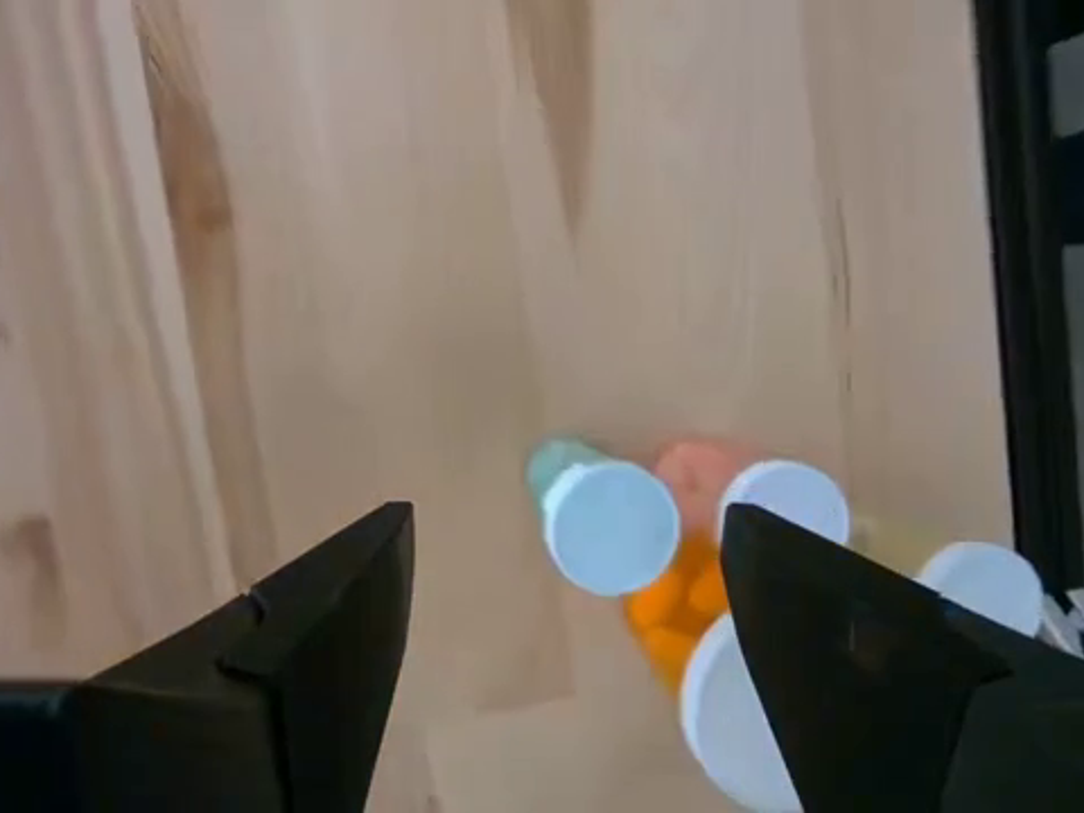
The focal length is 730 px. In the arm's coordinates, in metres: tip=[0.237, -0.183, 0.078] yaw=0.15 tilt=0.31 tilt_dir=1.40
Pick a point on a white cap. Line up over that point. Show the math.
White cap: pixel (613, 518)
Going straight down, the gripper lands at: (518, 462)
Offset right in the picture ~ 0.015 m
Offset up in the picture ~ -0.006 m
Picture right, in the arm's axes = (cos(yaw), sin(yaw)) = (cos(0.15), sin(0.15)) = (0.989, 0.149)
Picture up, in the arm's axes = (-sin(yaw), cos(yaw)) = (-0.149, 0.989)
Move = offset right * picture right + offset up * picture up = 0.015 * (0.989, 0.149) + (-0.006) * (-0.149, 0.989) = (0.016, -0.004) m
Goal = tip + move = (0.237, -0.183) + (0.016, -0.004) = (0.253, -0.187) m
Length of the move = sqrt(0.016**2 + (-0.004)**2) = 0.016 m
Lined up before moving (within 0.02 m)? 0.016 < 0.02, so yes
